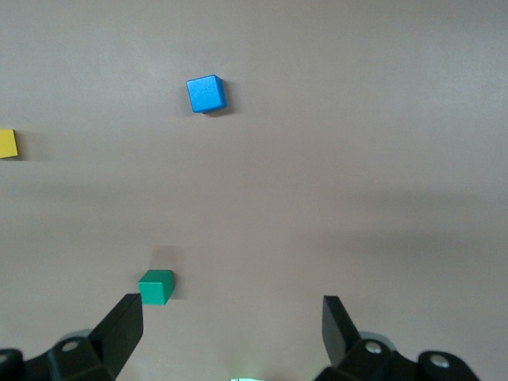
Query: Is the breadth of the green cube smaller than 20 centimetres? Return a boolean.
Result: true
